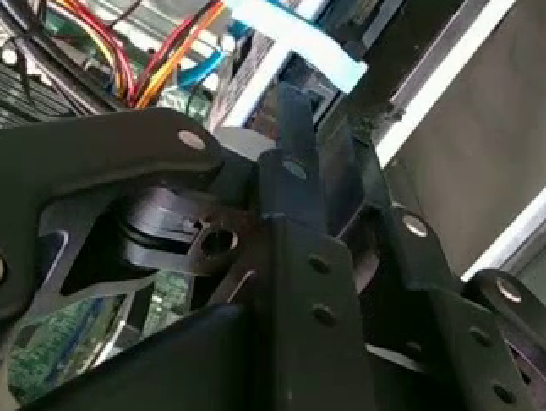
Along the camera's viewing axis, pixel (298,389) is 7.0 centimeters out.
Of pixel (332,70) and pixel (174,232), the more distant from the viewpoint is pixel (332,70).
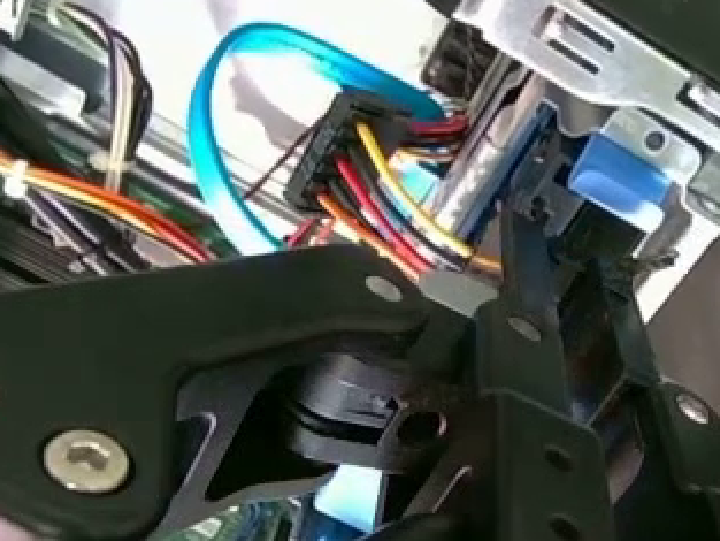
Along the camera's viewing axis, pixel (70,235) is 26.7 centimeters out.
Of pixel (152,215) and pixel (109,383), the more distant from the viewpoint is pixel (152,215).
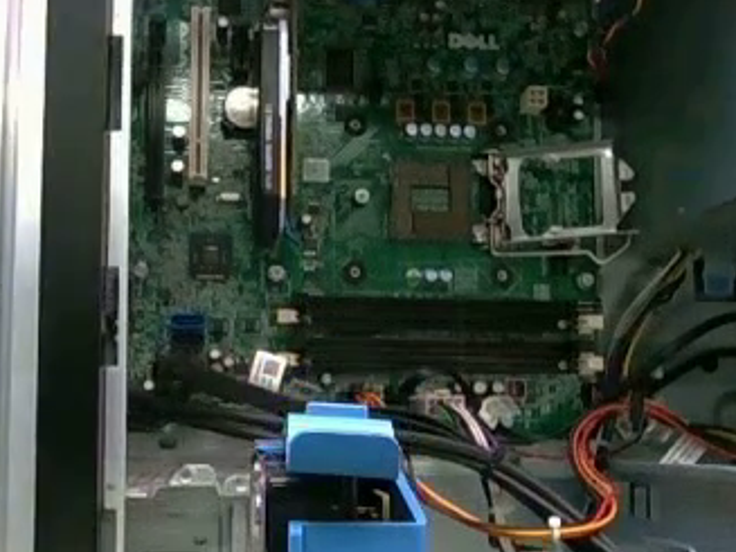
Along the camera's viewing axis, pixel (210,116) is 44.6 centimeters out.
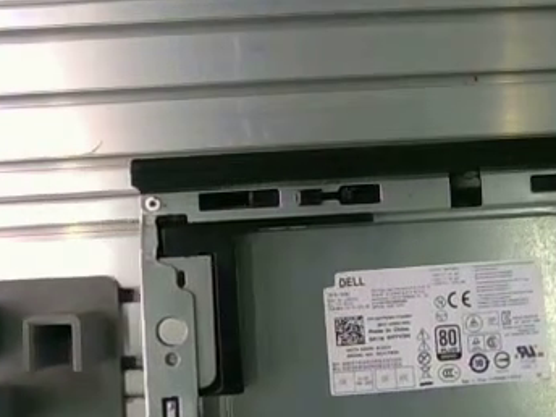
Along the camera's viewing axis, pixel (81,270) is 37.8 centimeters out.
